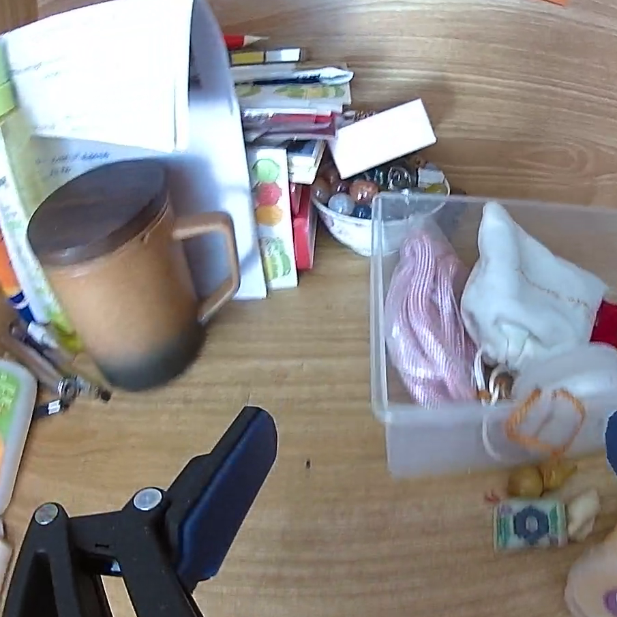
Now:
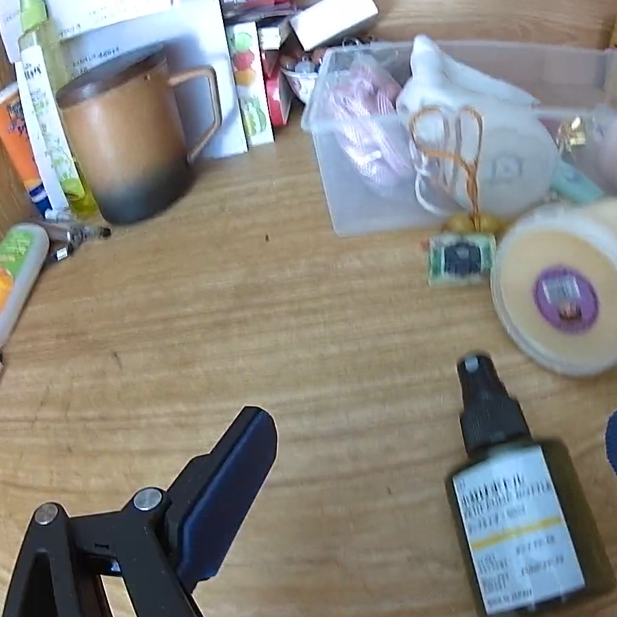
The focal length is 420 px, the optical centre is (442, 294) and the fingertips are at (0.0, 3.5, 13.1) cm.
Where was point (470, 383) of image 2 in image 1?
out of view
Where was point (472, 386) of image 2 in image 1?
out of view
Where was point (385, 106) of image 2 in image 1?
[447, 301]
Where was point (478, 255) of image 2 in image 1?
[546, 524]
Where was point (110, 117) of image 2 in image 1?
[101, 287]
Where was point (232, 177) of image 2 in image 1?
[252, 341]
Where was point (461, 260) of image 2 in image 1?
[530, 532]
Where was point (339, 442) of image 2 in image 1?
out of view
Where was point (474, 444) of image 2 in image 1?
out of view
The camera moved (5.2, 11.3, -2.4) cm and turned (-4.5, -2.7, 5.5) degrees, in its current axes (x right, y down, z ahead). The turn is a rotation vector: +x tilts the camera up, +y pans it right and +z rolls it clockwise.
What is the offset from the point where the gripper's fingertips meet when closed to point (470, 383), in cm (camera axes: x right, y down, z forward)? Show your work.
Same point in image 1: out of view, so can't triangulate
Depth by eye ≈ 14.6 cm
Right of the camera = (x - centre x) * depth / focal length = (470 - 442) * 14.6 / 420 = 1.0 cm
Down from the camera = (y - centre y) * depth / focal length = (383 - 294) * 14.6 / 420 = 3.1 cm
From the fingertips = (right, down, depth) - fingertips = (1.0, 3.1, 14.6) - (0.0, 3.5, 13.1) = (1.0, -0.4, 1.5) cm
If I closed now, would that point be between the fingertips? no
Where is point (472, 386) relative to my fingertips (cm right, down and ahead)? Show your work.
Same point in image 1: out of view, so can't triangulate
Depth by eye ≈ 14.5 cm
Right of the camera = (x - centre x) * depth / focal length = (472 - 442) * 14.5 / 420 = 1.0 cm
Down from the camera = (y - centre y) * depth / focal length = (386 - 294) * 14.5 / 420 = 3.2 cm
From the fingertips = (right, down, depth) - fingertips = (1.0, 3.2, 14.5) - (0.0, 3.5, 13.1) = (1.0, -0.3, 1.4) cm
If I closed now, would that point be between the fingertips? maybe
